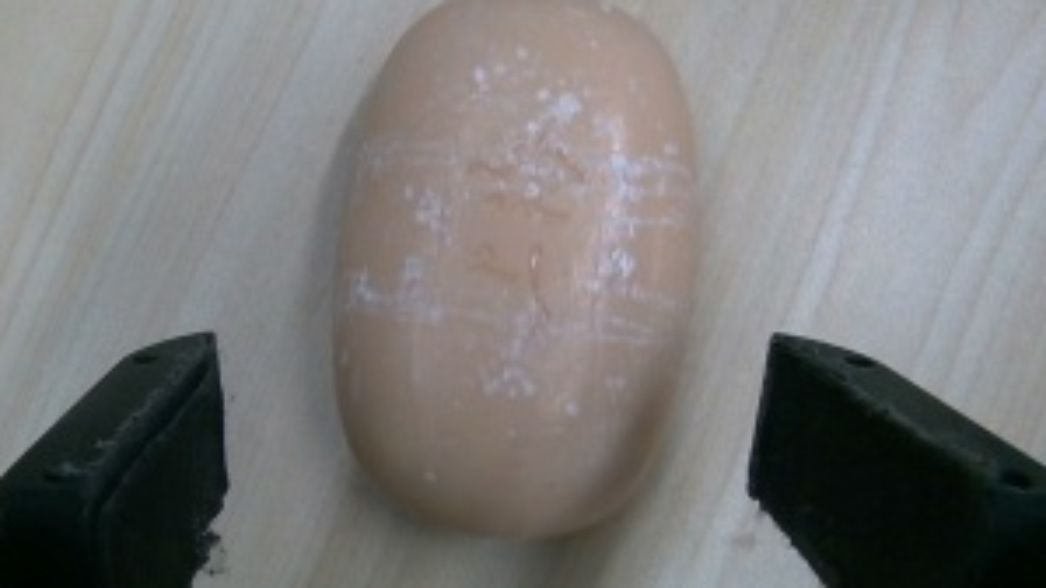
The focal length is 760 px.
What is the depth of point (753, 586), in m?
0.134
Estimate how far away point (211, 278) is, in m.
0.146
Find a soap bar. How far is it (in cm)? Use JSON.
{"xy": [516, 257], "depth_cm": 11.5}
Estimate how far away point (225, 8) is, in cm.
15.2
